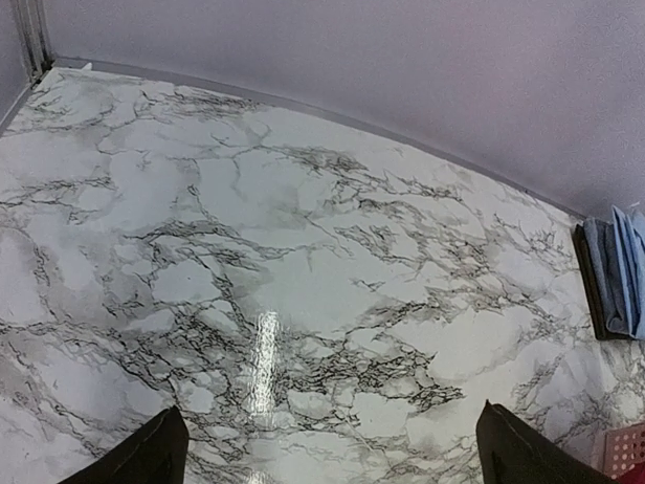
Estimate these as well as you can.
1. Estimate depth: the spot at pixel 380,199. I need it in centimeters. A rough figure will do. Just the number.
40
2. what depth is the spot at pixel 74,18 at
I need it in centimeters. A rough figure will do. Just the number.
31
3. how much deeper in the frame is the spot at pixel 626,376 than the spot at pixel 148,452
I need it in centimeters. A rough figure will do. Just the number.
36
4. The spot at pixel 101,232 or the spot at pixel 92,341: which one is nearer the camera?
spot at pixel 92,341
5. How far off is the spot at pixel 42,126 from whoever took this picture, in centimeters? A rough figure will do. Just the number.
29
